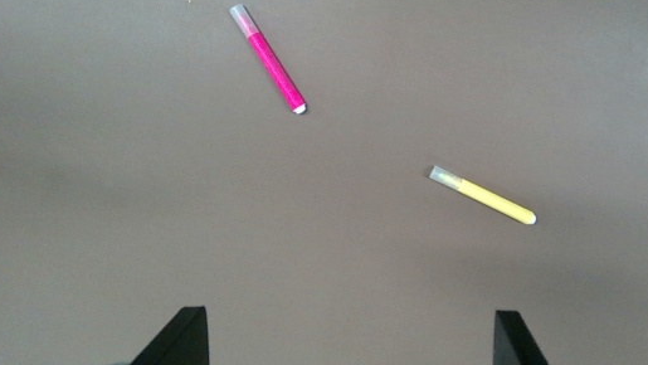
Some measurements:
The correct sideways move for the gripper to line up with the yellow pen at pixel x=442, y=175 is to the right.
The sideways direction that takes the gripper away from the pink pen at pixel x=238, y=11 is right.
Vertical direction in the photo, the pink pen at pixel x=238, y=11 to the yellow pen at pixel x=442, y=175: down.
